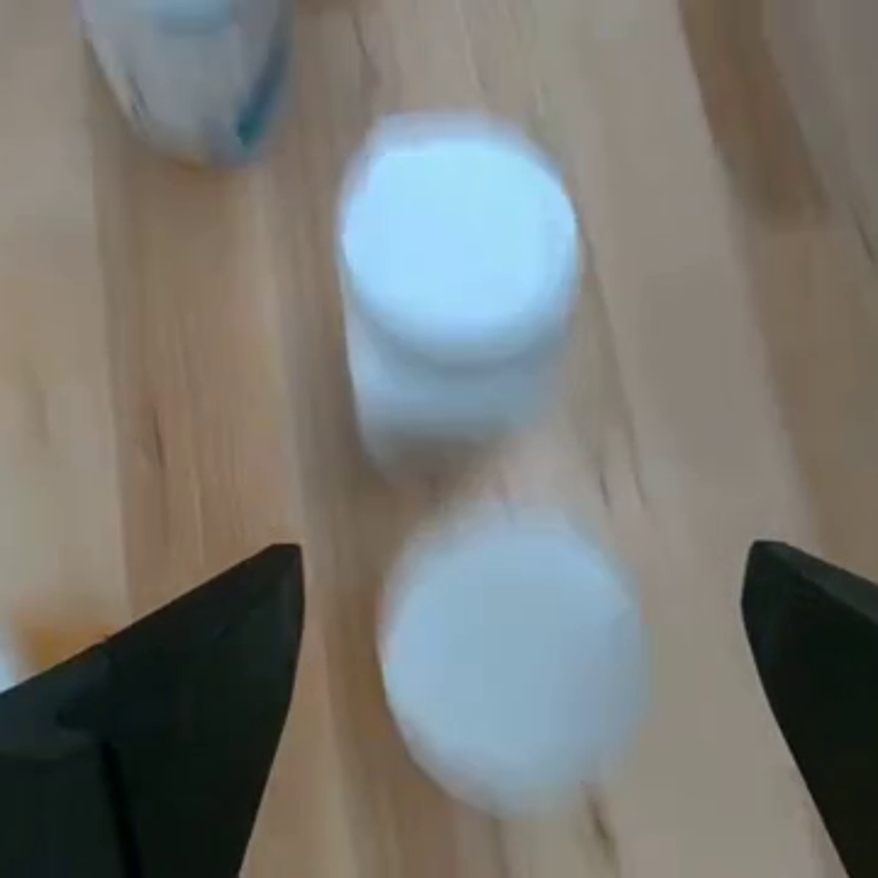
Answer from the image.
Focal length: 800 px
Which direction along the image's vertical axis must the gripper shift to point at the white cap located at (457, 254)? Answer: up
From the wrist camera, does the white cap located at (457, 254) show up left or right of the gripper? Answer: left
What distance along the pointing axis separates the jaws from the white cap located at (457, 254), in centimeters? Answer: 3.1
